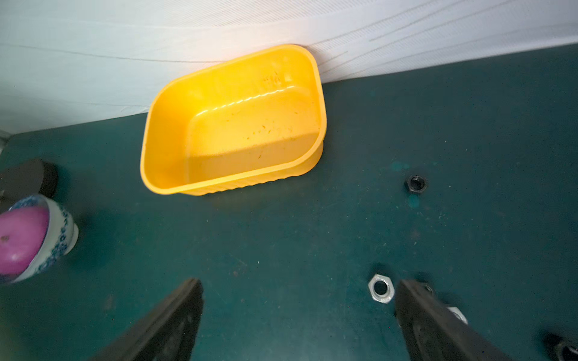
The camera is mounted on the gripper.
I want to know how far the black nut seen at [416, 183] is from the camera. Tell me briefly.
Somewhere near 24.5cm.
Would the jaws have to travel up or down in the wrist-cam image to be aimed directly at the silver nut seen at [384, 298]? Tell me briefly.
Move the hand down.
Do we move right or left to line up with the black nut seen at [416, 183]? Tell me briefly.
Hmm, right.
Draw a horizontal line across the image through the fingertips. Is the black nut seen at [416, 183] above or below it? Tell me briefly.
The black nut seen at [416, 183] appears above the fingertips in the image.
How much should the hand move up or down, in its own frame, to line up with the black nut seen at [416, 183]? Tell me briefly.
Go 2.7cm down.
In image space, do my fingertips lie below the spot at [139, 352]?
No.
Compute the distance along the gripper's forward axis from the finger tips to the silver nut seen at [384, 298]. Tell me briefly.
7.4cm forward.
